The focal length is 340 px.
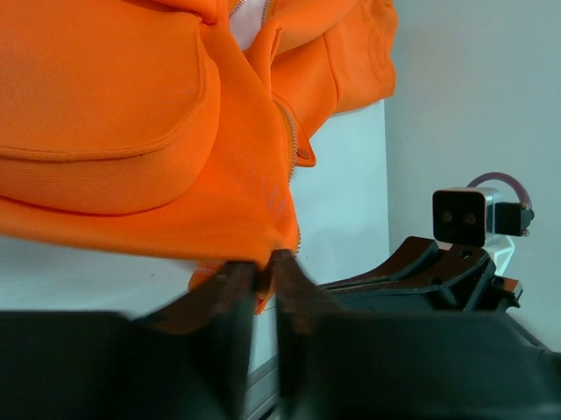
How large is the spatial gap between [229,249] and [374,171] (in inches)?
23.15

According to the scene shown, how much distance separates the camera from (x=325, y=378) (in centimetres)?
3.0

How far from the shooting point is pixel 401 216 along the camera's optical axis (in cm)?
77.3

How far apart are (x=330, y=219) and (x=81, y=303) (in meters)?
0.35

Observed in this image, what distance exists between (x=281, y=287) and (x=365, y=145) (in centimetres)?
57.4

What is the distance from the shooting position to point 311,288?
0.308 ft

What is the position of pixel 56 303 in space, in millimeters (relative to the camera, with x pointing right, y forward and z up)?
(-121, 186, -48)

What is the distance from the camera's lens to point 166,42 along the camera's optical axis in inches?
7.51

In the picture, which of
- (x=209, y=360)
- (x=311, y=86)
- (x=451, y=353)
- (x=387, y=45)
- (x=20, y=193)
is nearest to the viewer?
(x=451, y=353)

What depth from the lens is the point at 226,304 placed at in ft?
0.27

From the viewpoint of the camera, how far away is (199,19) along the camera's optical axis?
0.687 ft

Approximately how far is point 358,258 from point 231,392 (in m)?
0.52

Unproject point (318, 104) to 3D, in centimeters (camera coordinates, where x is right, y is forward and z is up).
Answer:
(5.1, 41.7, 13.5)

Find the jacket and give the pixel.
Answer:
(131, 105)

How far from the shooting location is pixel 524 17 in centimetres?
61.6

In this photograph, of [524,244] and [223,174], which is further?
[524,244]

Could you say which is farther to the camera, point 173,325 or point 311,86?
point 311,86

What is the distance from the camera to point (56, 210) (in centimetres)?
13.0
